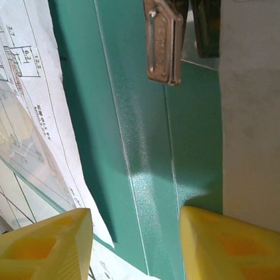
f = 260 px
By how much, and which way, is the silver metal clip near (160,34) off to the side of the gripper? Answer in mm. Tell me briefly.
From here, 5 mm to the right.
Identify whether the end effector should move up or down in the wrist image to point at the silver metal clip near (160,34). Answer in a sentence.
It's up.
